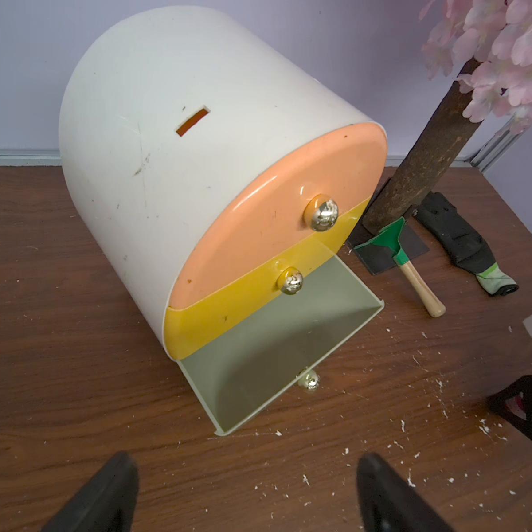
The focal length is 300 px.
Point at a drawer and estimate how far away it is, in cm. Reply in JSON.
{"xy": [185, 160], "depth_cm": 16.9}
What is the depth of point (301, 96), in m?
0.182
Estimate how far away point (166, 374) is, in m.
0.339
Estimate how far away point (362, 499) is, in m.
0.088
